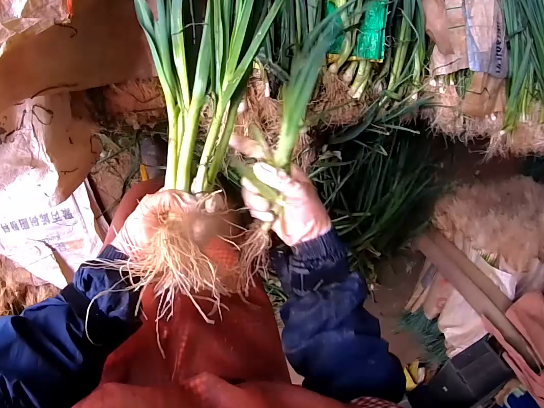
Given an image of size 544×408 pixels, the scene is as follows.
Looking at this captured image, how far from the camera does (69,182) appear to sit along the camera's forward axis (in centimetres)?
42.3

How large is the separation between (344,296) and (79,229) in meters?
1.04

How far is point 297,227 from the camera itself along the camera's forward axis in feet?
1.13

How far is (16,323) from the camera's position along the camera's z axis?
0.20 metres

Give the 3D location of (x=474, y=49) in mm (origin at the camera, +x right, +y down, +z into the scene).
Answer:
(478, -309, 534)

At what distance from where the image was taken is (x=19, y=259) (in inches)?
37.99

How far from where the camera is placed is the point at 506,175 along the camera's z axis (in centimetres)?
161.6

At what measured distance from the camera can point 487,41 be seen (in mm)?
521

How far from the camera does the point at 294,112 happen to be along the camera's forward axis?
364 mm

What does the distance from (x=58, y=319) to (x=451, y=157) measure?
1591mm

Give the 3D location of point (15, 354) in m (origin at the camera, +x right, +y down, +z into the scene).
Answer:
(-0.215, 0.152, 0.187)

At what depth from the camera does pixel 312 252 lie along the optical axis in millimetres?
348

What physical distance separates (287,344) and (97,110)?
1.585 ft

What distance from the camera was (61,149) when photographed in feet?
1.34

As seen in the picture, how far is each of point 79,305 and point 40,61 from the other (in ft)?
1.06

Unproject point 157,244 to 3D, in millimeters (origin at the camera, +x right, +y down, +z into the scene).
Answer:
(-109, 41, 289)
